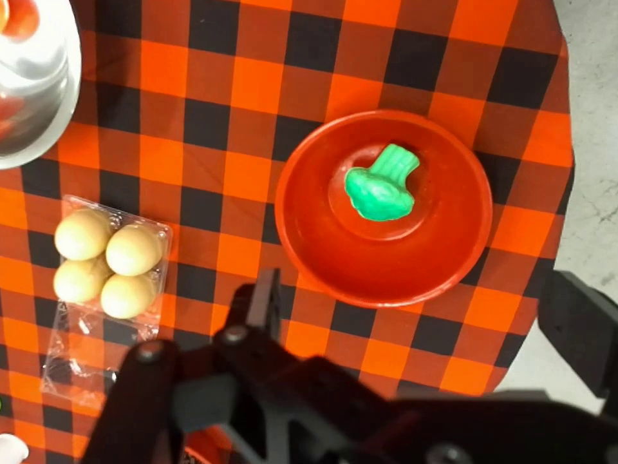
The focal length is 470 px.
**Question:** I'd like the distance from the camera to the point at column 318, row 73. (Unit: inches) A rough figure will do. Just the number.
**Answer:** 15

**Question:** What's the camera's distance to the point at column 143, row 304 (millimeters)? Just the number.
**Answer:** 446

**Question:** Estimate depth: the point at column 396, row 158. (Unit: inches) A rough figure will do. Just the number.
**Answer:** 14

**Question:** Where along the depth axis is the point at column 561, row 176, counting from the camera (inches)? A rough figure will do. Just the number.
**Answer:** 15

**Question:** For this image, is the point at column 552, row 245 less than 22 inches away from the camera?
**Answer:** yes

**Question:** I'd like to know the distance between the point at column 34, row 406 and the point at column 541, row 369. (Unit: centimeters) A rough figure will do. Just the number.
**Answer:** 127

